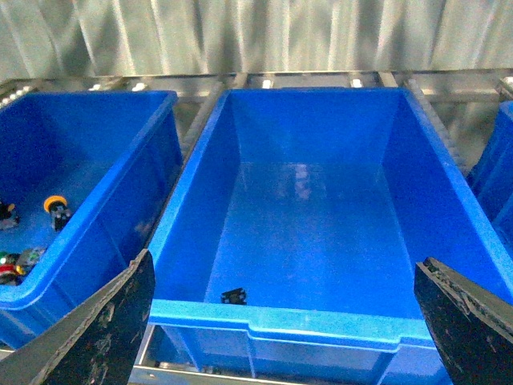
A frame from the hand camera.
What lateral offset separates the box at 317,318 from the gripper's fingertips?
right by 4.2 cm
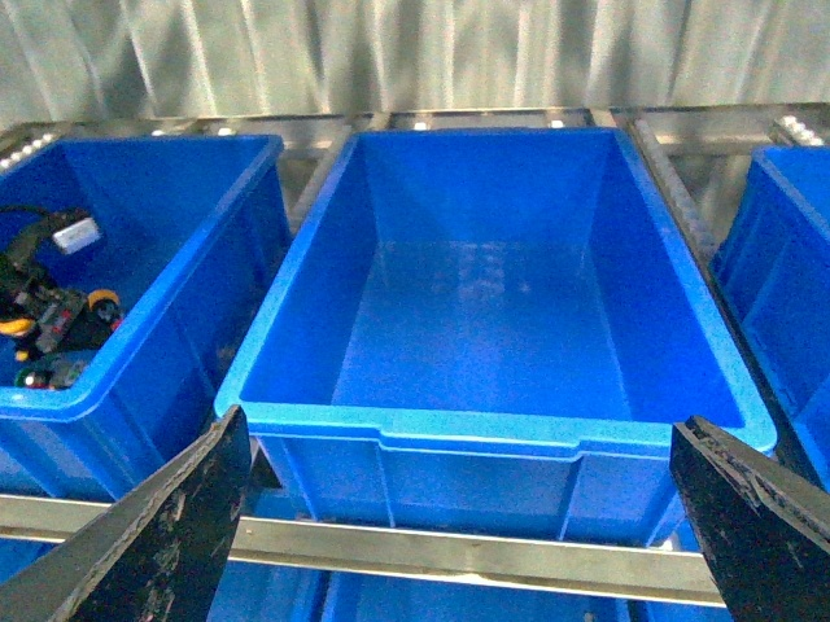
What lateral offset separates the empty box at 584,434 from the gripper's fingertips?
right by 9.2 cm
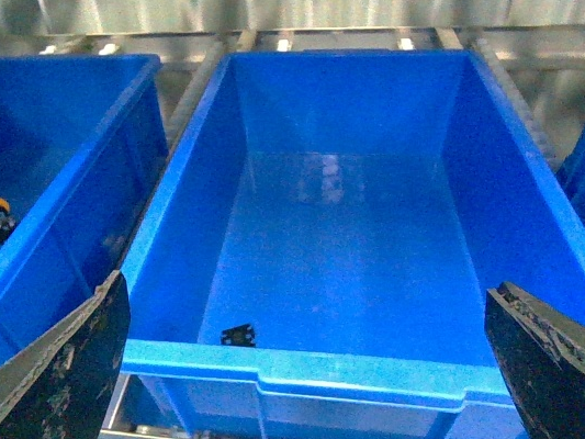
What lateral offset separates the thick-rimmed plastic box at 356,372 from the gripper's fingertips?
right by 4.3 cm
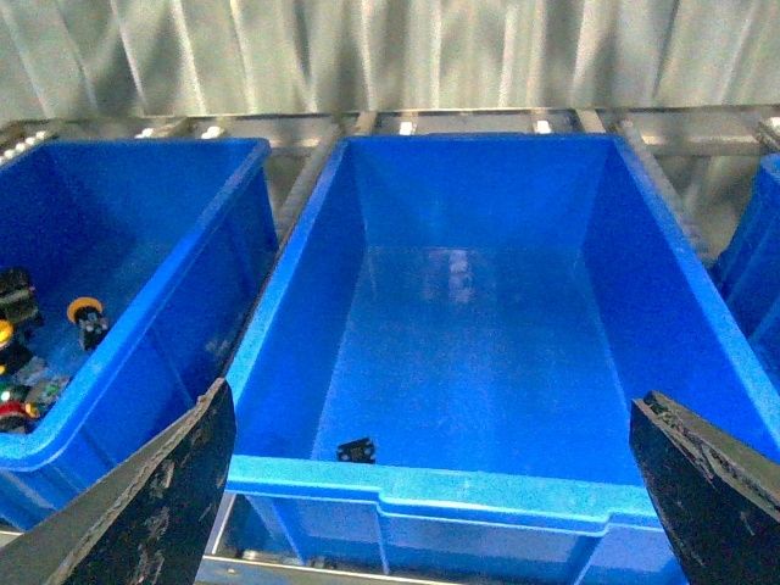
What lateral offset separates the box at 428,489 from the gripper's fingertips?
right by 1.2 cm
